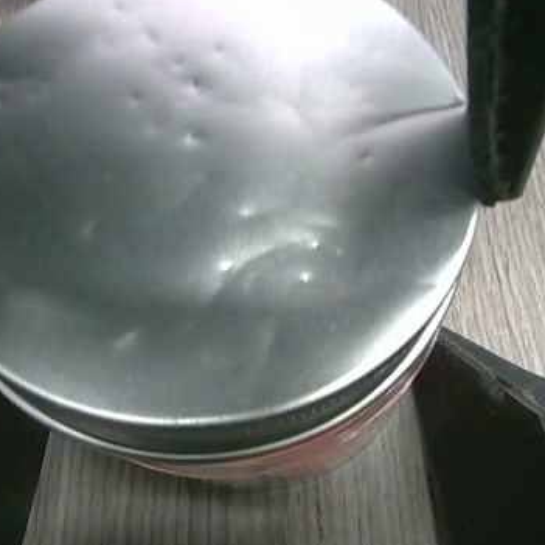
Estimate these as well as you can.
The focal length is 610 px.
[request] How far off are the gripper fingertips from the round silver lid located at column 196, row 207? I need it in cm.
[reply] 7.2 centimetres
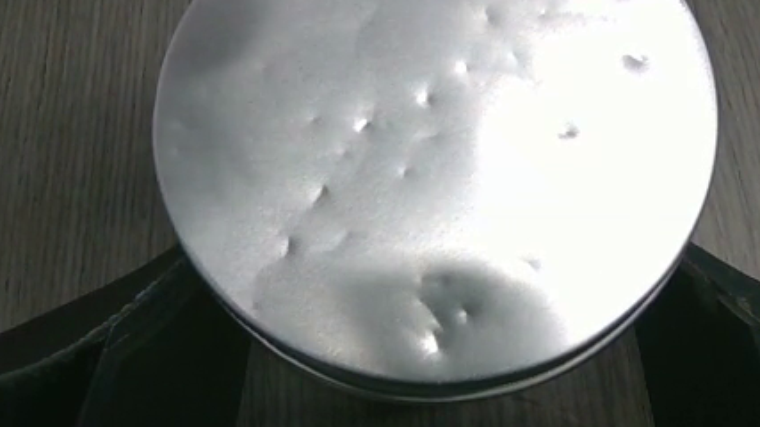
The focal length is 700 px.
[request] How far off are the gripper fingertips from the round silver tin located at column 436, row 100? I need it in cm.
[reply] 5.7 centimetres
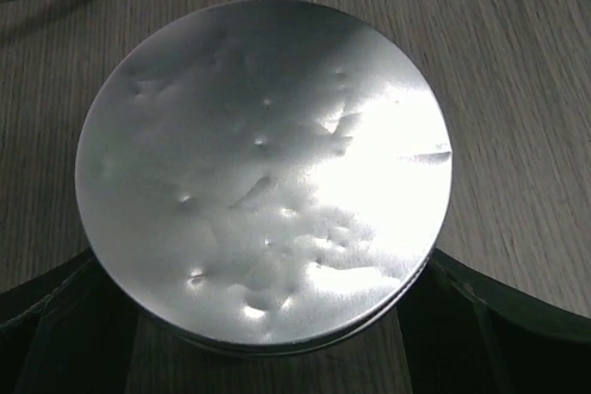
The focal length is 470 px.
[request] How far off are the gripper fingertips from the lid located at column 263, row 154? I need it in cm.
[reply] 5.7 centimetres
